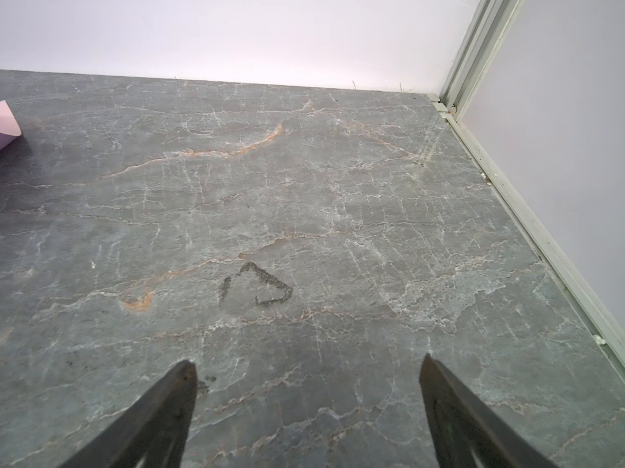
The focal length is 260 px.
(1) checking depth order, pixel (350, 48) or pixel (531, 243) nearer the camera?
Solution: pixel (531, 243)
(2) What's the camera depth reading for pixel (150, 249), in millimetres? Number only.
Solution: 194
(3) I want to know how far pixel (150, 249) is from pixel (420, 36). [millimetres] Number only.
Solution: 423
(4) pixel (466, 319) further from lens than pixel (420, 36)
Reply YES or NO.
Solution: NO
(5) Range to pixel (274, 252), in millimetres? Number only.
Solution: 203
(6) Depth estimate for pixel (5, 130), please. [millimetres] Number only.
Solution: 230
